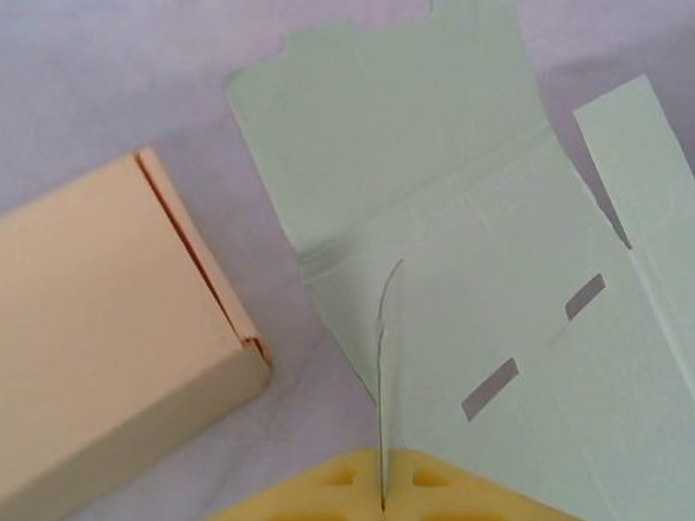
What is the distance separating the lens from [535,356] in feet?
0.478

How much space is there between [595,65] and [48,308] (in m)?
0.295

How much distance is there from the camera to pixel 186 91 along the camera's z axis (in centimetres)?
31.0

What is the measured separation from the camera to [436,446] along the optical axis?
127 millimetres

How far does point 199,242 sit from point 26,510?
0.112 meters

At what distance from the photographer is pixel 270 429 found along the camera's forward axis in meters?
0.237

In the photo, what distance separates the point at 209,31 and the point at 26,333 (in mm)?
198

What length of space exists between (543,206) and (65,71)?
0.912 ft

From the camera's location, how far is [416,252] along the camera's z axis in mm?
135

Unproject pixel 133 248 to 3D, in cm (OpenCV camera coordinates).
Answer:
(-8.3, -0.5, 22.6)

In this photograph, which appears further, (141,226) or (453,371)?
(141,226)

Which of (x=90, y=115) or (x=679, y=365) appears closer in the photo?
(x=679, y=365)

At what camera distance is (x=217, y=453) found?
9.20 inches

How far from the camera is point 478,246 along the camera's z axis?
0.469ft

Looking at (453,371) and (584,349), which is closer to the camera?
(453,371)

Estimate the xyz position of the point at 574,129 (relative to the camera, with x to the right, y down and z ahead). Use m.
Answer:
(0.119, -0.069, 0.292)

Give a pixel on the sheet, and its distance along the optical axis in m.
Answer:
(620,350), 0.160 m

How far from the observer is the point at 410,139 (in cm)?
13.8

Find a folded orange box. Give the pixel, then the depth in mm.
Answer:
[68, 350], 210 mm
